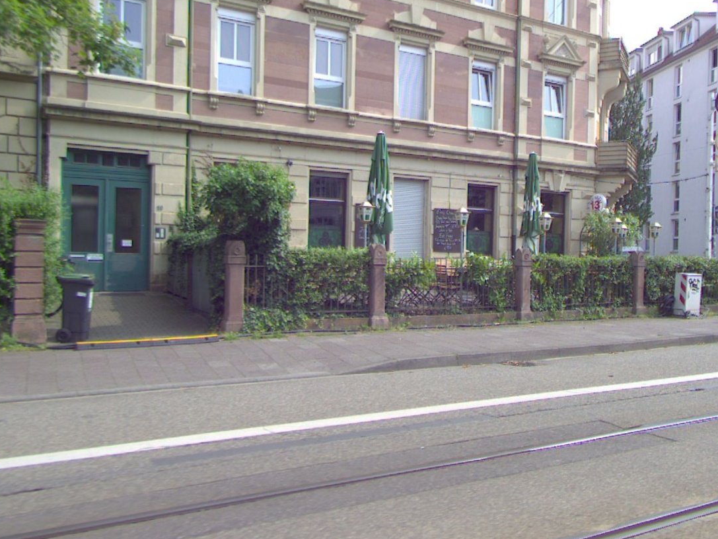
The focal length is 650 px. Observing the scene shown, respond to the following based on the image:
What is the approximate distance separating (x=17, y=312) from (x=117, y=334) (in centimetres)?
131

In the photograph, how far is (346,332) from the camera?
11.0 m

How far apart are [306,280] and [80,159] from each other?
7082 mm

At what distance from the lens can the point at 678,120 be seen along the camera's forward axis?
44.7 meters

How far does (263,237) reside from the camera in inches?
437

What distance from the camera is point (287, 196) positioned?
36.4 ft

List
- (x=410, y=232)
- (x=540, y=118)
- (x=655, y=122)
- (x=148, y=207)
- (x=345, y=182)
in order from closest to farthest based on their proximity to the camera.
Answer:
(x=148, y=207) < (x=345, y=182) < (x=410, y=232) < (x=540, y=118) < (x=655, y=122)

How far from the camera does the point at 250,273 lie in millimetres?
11155

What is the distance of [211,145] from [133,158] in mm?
2313

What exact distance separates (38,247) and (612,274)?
1163 cm

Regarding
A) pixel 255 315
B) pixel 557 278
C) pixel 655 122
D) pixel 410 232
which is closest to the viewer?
pixel 255 315

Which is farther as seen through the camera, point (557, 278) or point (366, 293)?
point (557, 278)

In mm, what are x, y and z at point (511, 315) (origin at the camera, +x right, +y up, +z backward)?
(3168, -922, -13263)

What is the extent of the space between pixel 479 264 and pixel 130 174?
8.51m

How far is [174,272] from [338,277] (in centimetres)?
344

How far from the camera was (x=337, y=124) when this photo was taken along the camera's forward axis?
17939 millimetres

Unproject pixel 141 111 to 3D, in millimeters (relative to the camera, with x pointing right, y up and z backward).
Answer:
(-4964, 3483, -15283)

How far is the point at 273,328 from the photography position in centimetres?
1080

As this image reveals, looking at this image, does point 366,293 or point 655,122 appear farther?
point 655,122

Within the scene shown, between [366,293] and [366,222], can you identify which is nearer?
[366,293]

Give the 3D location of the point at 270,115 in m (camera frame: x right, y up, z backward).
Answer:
(-2.28, 3.85, -17.06)

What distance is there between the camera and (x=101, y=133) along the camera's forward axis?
49.9 feet

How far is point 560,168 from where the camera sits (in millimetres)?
21253
